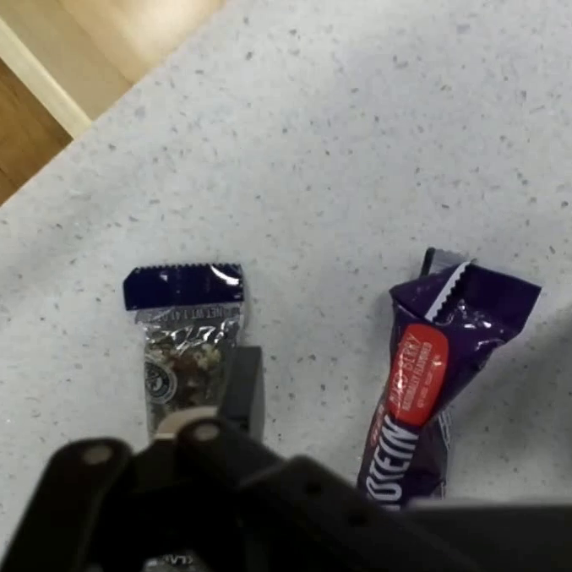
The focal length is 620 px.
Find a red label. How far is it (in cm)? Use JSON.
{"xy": [418, 368], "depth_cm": 22.1}
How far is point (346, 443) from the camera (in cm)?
26.6
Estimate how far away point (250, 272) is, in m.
0.237
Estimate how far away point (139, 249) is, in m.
0.234
